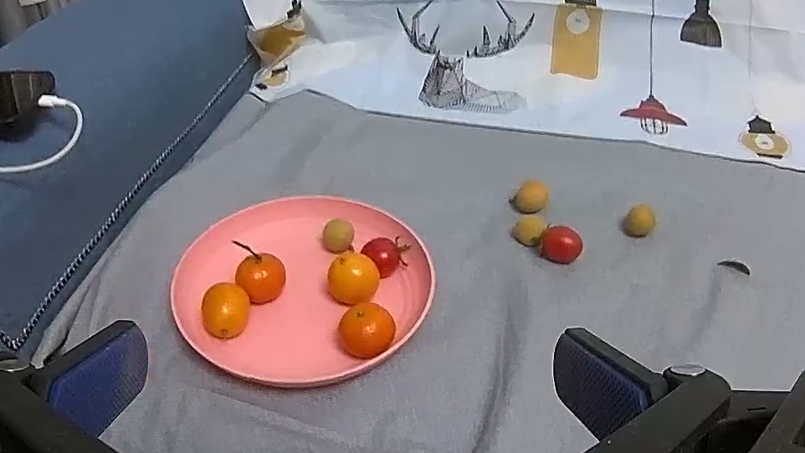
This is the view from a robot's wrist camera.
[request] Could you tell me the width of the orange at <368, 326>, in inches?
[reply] 1.5in
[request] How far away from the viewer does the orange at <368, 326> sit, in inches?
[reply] 16.3in
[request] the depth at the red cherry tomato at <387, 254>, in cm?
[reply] 48.2cm
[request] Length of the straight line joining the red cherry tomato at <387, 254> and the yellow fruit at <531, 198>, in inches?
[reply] 6.1in
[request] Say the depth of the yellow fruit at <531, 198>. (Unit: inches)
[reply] 21.6in
